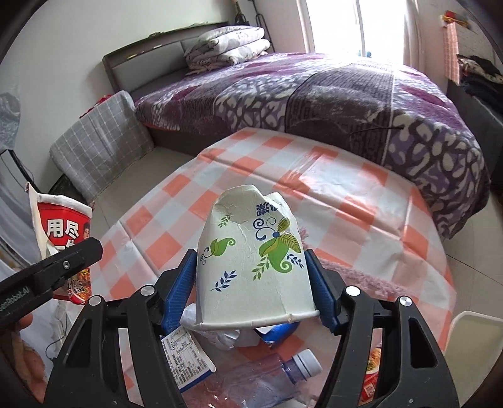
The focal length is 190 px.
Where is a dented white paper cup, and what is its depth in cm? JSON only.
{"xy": [252, 271], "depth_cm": 8.9}
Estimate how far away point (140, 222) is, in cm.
34.8
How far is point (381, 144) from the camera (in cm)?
33.2
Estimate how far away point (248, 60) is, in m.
1.381
